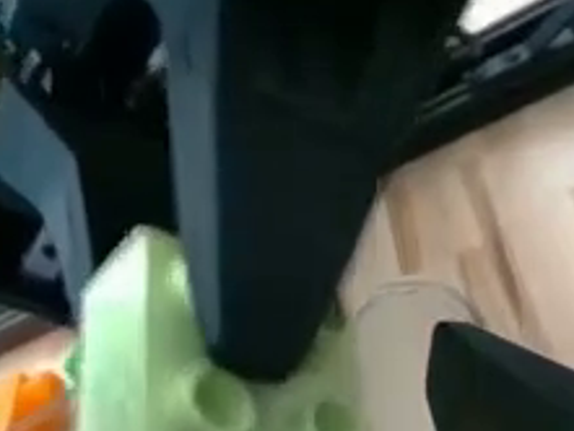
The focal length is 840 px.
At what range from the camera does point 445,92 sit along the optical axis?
506 millimetres

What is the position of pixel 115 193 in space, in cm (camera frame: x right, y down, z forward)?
(-2.9, -0.4, 13.8)

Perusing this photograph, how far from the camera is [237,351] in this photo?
0.300 ft

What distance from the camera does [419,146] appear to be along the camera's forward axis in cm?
50.5

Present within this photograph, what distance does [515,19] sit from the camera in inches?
20.79

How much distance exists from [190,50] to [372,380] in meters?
0.306

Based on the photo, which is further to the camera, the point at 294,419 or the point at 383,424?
the point at 383,424

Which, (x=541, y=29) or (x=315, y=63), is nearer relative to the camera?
(x=315, y=63)

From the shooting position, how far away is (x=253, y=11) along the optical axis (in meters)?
0.111

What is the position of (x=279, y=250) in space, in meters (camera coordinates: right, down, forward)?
(-0.001, 0.004, 0.099)

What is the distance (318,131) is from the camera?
4.32 inches

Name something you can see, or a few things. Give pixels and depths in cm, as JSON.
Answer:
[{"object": "light green brick", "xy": [211, 416], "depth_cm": 9.2}]

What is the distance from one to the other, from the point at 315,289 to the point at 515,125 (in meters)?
0.406

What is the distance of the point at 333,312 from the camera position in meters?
0.108

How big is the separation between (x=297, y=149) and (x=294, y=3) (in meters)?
0.023

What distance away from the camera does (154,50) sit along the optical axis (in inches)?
6.30

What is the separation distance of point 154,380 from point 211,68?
39 millimetres

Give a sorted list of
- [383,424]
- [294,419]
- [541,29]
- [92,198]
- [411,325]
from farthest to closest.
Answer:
[541,29] > [411,325] > [383,424] > [92,198] > [294,419]
